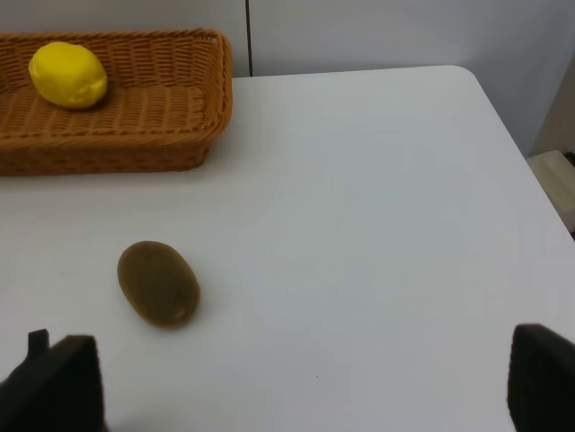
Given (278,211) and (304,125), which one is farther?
(304,125)

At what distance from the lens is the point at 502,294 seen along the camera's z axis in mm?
454

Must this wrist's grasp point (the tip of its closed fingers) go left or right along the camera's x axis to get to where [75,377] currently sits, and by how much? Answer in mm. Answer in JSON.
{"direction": "left", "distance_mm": 44}

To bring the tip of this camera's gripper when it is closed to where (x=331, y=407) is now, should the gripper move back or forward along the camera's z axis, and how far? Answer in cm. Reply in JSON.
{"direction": "forward", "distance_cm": 26.5}

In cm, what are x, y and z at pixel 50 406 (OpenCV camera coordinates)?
(-4.2, 3.3, 9.8)

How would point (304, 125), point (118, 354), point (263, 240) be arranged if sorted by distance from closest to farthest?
point (118, 354)
point (263, 240)
point (304, 125)

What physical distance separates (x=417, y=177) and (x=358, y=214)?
0.084 m

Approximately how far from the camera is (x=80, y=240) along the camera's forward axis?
0.483 meters

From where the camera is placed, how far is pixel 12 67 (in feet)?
2.025

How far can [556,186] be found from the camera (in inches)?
50.14

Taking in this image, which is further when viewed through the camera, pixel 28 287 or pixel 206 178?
pixel 206 178

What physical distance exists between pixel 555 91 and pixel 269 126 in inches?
16.45

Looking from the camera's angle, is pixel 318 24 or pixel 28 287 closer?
pixel 28 287

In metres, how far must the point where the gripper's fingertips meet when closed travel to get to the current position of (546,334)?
0.050

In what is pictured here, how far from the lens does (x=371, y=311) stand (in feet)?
1.446

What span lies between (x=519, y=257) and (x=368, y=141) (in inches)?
7.79

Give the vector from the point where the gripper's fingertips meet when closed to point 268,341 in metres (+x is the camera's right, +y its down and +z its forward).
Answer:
(-0.019, 0.065, 0.300)

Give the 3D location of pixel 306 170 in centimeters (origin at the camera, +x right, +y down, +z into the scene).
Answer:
(1.8, -4.8, 55.7)

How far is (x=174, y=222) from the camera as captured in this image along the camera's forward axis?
1.647 ft

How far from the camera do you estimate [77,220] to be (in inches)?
19.67

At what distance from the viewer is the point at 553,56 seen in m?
0.709

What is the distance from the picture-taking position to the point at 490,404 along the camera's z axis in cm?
38.8

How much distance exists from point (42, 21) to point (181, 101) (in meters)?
0.175

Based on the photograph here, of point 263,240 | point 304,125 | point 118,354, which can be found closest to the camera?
point 118,354

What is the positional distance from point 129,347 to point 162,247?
0.079m

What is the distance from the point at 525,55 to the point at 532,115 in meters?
0.107

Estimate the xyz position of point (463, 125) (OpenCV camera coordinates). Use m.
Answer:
(0.195, -0.103, 0.617)
